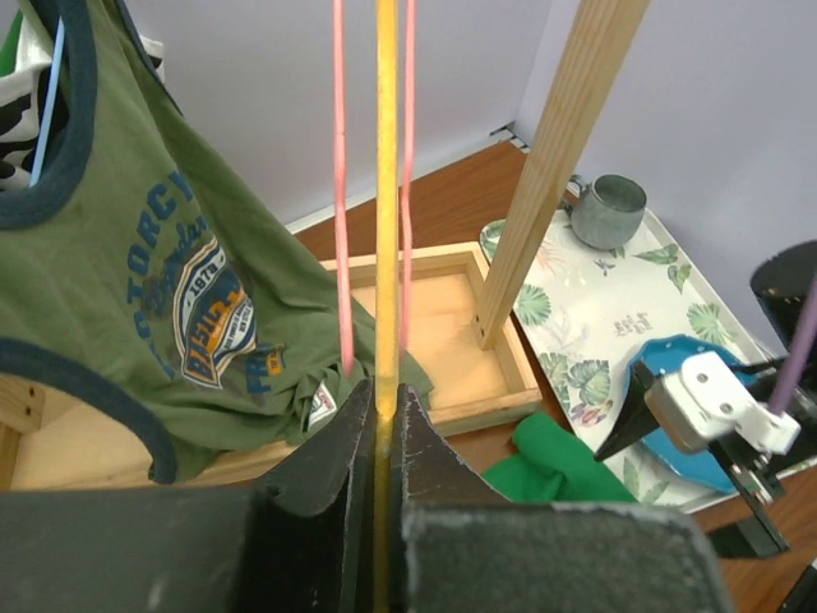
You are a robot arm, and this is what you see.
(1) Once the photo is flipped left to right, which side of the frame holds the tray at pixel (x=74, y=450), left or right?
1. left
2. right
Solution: 2. right
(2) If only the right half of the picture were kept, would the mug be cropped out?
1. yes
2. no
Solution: 2. no
